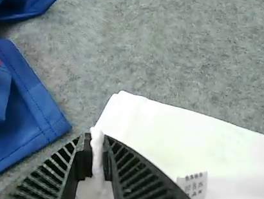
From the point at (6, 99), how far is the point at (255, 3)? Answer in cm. Just about 23.2 centimeters.
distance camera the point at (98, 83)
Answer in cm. 22.4 centimeters from the camera.
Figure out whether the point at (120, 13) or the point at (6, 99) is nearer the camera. It looks like the point at (6, 99) is nearer.
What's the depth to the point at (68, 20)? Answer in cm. It's about 25.9 centimeters away.
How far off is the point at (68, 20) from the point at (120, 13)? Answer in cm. My estimate is 4.7 centimeters.
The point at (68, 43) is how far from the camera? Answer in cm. About 24.4 centimeters from the camera.
